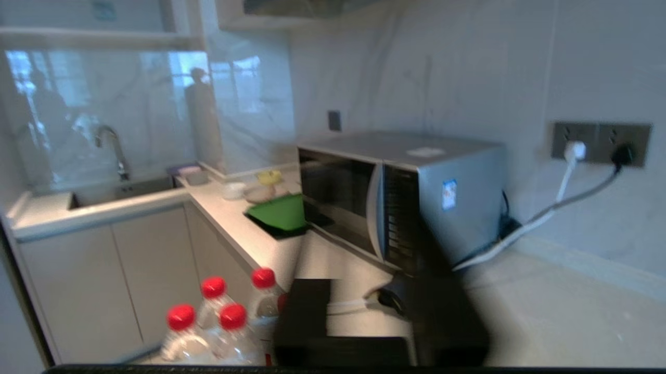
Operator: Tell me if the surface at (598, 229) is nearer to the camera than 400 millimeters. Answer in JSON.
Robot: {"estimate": false}
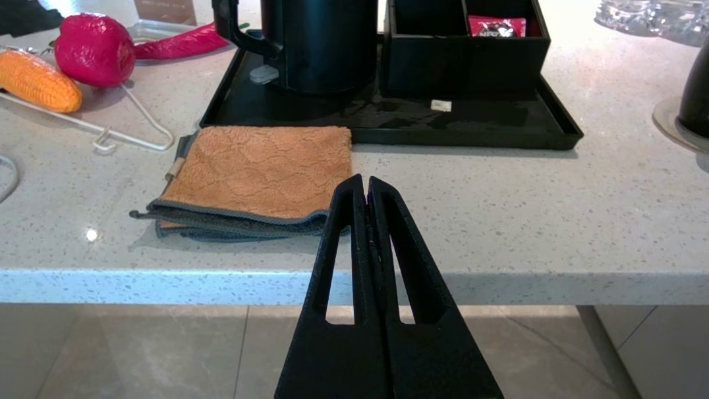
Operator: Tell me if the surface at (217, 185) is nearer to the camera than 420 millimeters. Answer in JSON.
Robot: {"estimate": true}
